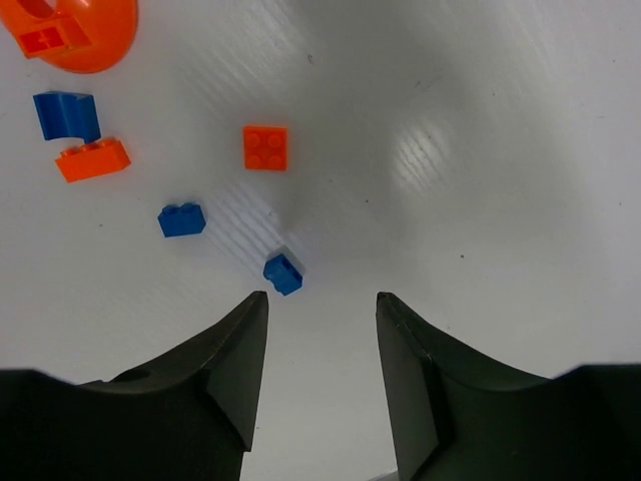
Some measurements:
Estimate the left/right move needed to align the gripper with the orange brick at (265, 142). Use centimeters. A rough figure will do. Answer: 2 centimeters to the left.
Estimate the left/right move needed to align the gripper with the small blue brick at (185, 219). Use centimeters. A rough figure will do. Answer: 5 centimeters to the left.
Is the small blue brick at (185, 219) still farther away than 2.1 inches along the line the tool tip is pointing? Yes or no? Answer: No.
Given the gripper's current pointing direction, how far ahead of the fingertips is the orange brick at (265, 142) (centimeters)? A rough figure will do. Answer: 4 centimeters.
